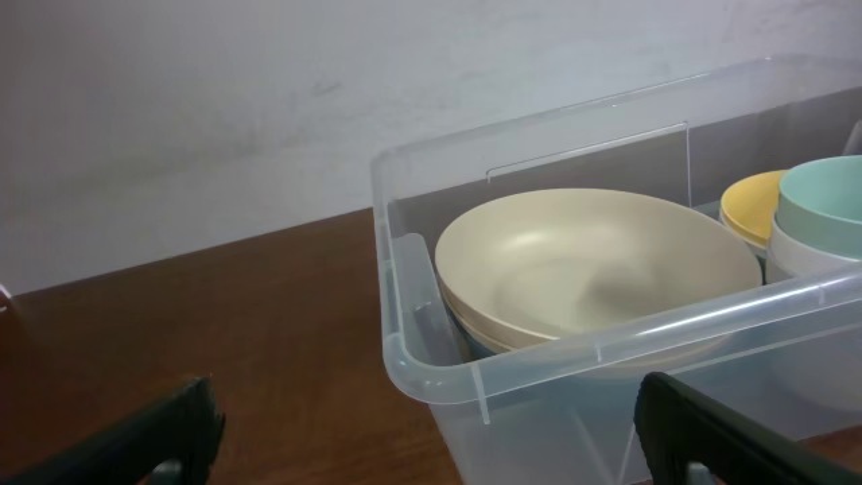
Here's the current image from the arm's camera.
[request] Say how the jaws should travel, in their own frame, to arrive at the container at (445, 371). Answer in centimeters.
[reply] Right 0.5 cm, down 3.4 cm and forward 4.6 cm.
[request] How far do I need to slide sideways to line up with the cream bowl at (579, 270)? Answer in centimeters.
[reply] Right 12.1 cm.
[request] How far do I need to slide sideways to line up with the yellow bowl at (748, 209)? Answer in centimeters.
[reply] Right 23.6 cm.
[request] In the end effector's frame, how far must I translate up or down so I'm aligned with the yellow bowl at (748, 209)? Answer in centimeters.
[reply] Down 4.7 cm.
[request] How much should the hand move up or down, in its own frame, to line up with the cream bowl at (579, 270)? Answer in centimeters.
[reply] Down 10.5 cm.
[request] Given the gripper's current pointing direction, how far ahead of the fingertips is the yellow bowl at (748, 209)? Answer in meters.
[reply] 0.232 m.
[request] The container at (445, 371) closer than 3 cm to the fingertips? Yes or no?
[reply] No.
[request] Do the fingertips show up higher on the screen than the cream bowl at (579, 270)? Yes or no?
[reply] No.
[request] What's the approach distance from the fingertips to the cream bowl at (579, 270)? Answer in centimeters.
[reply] 24.2 cm.
